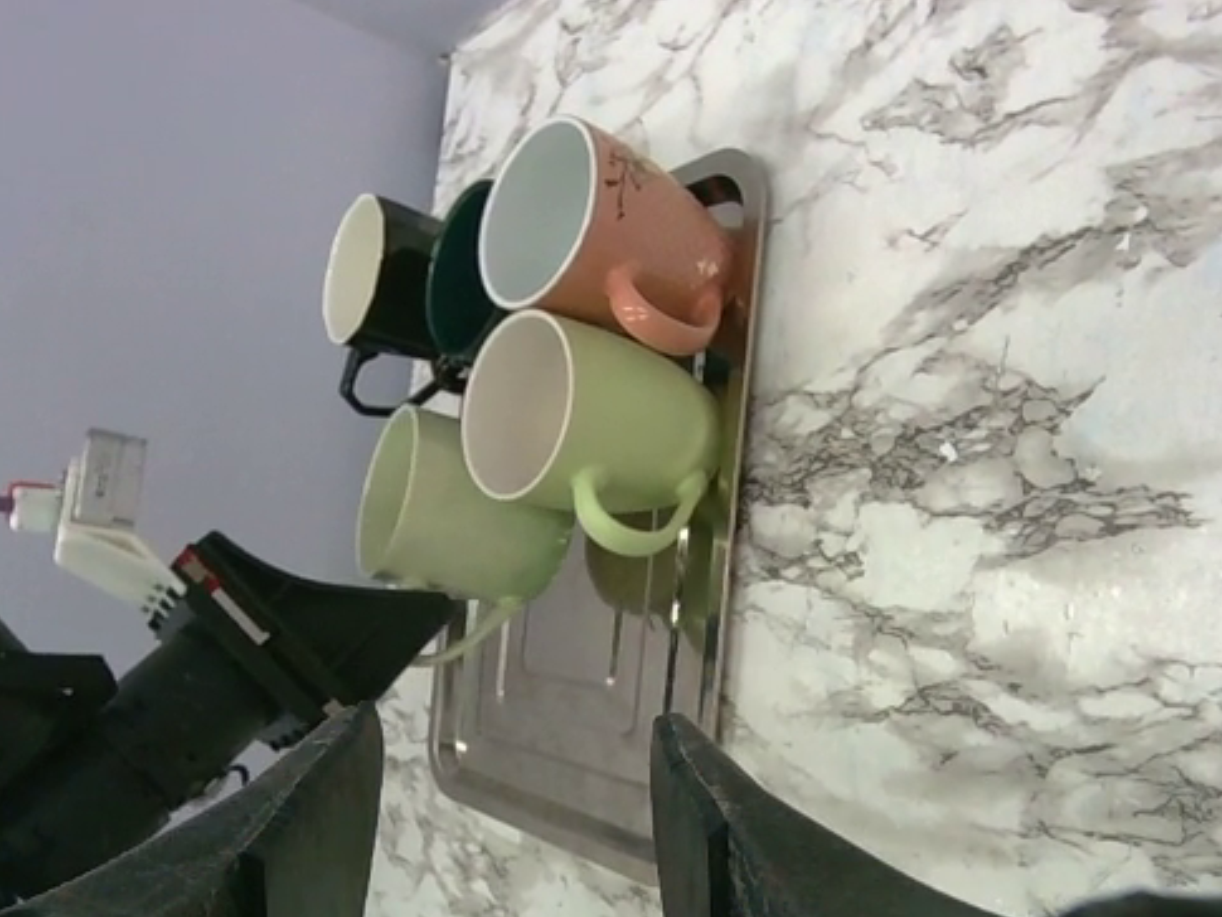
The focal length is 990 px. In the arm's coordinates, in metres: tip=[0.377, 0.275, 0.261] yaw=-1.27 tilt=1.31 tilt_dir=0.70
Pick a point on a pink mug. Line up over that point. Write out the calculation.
Pink mug: at (595, 235)
Where the gripper would land: (1220, 775)
Error right in the image ≈ -0.150 m
Error up in the image ≈ 0.220 m
Image right, in the arm's axes = (cos(yaw), sin(yaw)) = (cos(-1.27), sin(-1.27)) = (0.296, -0.955)
Image up, in the arm's axes = (-sin(yaw), cos(yaw)) = (0.955, 0.296)
Move = error right × image right + error up × image up = -0.150 × (0.296, -0.955) + 0.220 × (0.955, 0.296) = (0.166, 0.208) m
Target = tip + move = (0.377, 0.275) + (0.166, 0.208) = (0.543, 0.483) m
Length of the move = √(0.166² + 0.208²) = 0.266 m
Lined up already (within 0.02 m)? 0.266 ≥ 0.02, so no
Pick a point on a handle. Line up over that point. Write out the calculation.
Handle: at (633, 542)
Where the gripper would land: (1220, 775)
Error right in the image ≈ -0.173 m
Error up in the image ≈ 0.103 m
Image right, in the arm's axes = (cos(yaw), sin(yaw)) = (cos(-1.27), sin(-1.27)) = (0.296, -0.955)
Image up, in the arm's axes = (-sin(yaw), cos(yaw)) = (0.955, 0.296)
Move = error right × image right + error up × image up = -0.173 × (0.296, -0.955) + 0.103 × (0.955, 0.296) = (0.047, 0.196) m
Target = tip + move = (0.377, 0.275) + (0.047, 0.196) = (0.424, 0.471) m
Length of the move = √(0.047² + 0.196²) = 0.202 m
Lined up already (within 0.02 m)? 0.202 ≥ 0.02, so no
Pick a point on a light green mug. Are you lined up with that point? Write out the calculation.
Light green mug: at (583, 424)
Where the gripper would land: (1220, 775)
Error right in the image ≈ -0.171 m
Error up in the image ≈ 0.148 m
Image right, in the arm's axes = (cos(yaw), sin(yaw)) = (cos(-1.27), sin(-1.27)) = (0.296, -0.955)
Image up, in the arm's axes = (-sin(yaw), cos(yaw)) = (0.955, 0.296)
Move = error right × image right + error up × image up = -0.171 × (0.296, -0.955) + 0.148 × (0.955, 0.296) = (0.091, 0.207) m
Target = tip + move = (0.377, 0.275) + (0.091, 0.207) = (0.468, 0.482) m
Length of the move = √(0.091² + 0.207²) = 0.226 m
Lined up (within 0.02 m)? 0.226 ≥ 0.02, so no
